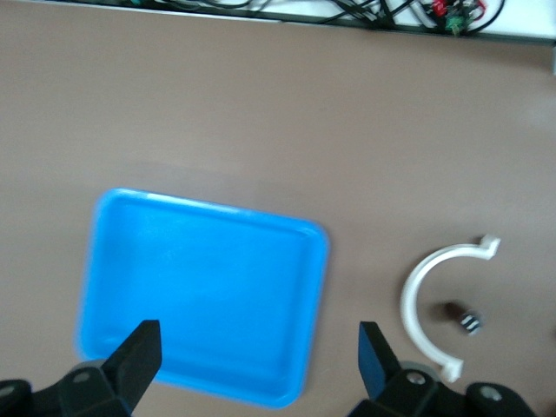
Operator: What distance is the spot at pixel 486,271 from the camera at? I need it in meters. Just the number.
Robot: 0.462
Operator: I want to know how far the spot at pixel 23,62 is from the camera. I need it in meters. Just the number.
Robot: 0.510
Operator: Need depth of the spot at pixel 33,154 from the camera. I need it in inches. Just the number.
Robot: 20.1
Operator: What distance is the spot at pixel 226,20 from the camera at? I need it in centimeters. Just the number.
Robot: 48.4
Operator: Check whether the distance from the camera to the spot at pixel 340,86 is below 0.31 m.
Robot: No
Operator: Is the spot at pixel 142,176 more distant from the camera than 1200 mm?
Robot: No
